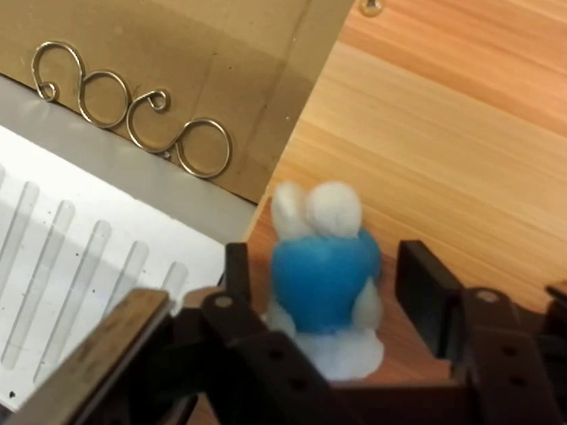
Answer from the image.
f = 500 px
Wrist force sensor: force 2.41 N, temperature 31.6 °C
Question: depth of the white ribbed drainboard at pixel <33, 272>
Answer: 211mm

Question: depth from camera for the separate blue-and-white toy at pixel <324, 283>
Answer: 157mm

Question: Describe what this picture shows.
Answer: A dark gripper is positioned around a small blue-and-white toy on a wooden surface, with a white ribbed panel and a curly metal wire piece to the left.

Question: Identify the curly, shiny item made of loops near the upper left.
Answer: It is a piece of bent metal wire with several loops, possibly a decorative hook.

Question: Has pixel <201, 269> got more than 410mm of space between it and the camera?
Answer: no

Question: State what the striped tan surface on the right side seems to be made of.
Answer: It seems to be made of wood, or something with a wood-grain finish.

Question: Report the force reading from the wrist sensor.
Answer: 2.41 N

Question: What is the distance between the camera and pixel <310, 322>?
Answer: 160mm

